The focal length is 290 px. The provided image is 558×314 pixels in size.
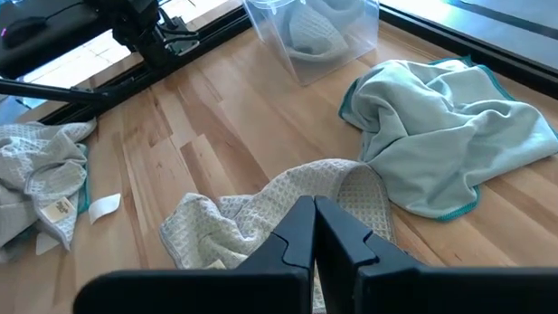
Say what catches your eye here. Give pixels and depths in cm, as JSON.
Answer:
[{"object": "beige-grey towel", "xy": [264, 216], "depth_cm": 30.1}, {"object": "teal towel", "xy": [446, 130], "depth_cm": 27.0}]

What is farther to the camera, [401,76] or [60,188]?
[60,188]

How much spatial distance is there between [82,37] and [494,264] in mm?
1028

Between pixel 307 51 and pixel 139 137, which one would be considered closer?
pixel 307 51

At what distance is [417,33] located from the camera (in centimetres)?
45.6

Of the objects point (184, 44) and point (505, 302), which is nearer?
point (505, 302)

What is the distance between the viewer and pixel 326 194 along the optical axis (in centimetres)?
30.5

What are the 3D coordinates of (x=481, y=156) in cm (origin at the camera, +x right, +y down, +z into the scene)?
(20.3, -0.1, 28.4)

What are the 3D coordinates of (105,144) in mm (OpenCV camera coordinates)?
(-309, -23, 529)

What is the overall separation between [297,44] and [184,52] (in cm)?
29.8

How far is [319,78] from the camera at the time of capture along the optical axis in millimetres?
465

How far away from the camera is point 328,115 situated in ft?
1.35

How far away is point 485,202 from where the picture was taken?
279mm

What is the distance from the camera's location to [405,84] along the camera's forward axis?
304 millimetres

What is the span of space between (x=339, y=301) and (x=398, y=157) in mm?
239

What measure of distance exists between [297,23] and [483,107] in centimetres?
24.2

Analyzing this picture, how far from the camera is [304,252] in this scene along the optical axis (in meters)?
0.06

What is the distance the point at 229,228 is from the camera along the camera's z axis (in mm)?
276
